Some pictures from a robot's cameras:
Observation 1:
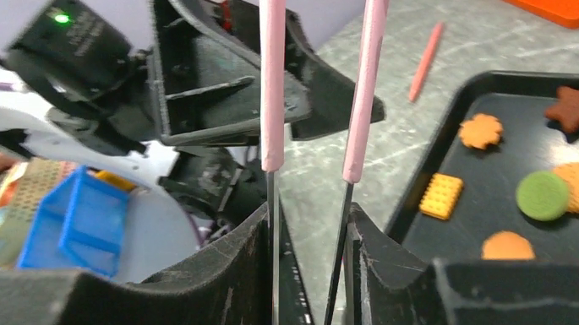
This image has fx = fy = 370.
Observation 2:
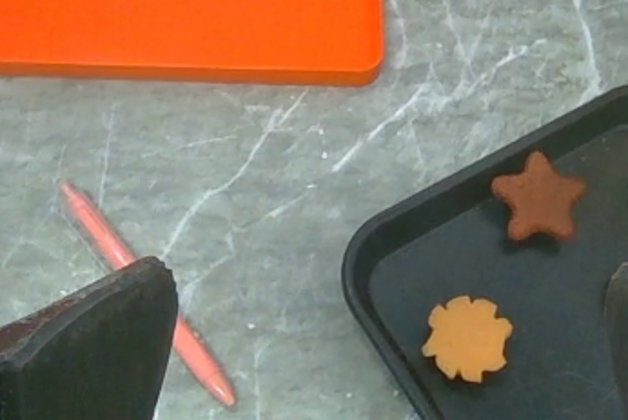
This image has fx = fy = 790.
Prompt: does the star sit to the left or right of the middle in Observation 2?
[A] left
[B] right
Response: [B] right

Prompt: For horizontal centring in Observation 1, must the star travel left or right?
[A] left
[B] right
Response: [A] left

